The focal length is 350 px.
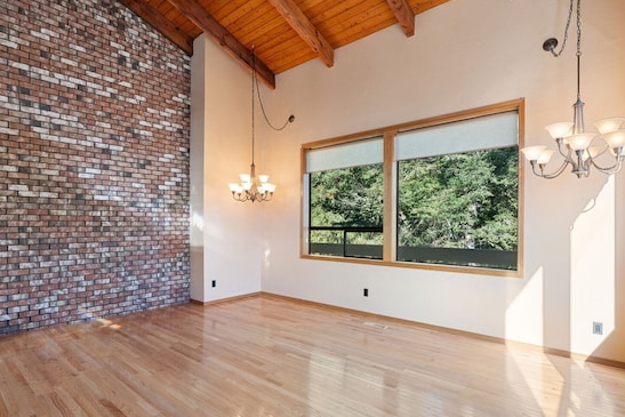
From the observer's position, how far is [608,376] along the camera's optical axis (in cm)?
290

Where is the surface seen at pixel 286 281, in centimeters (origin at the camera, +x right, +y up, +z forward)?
(-45, -125, 583)

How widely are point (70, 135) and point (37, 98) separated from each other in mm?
505

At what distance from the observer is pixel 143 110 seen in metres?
5.20

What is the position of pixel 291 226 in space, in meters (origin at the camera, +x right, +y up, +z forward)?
(-0.35, -0.32, 5.82)

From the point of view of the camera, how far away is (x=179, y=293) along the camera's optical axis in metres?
5.50

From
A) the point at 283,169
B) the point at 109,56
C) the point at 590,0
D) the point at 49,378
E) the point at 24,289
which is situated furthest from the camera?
the point at 283,169

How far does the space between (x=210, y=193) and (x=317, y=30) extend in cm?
290

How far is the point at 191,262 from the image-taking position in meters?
5.59

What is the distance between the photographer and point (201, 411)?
2326 mm

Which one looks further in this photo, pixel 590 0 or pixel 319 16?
pixel 319 16

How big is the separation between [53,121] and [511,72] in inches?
212

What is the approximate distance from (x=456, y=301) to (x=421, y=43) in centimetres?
321

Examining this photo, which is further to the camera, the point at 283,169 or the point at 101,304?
the point at 283,169

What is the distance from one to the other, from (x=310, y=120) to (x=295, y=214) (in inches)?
60.7

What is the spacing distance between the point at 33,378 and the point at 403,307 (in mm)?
3853

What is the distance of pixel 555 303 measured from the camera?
3386mm

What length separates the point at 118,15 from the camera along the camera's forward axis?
5.01 meters

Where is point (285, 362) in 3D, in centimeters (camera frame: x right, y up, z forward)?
(-25, -144, 316)

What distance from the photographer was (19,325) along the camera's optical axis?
4.00 metres

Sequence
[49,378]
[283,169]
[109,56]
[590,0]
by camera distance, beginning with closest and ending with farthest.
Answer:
[49,378] < [590,0] < [109,56] < [283,169]

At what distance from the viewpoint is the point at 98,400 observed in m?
2.46
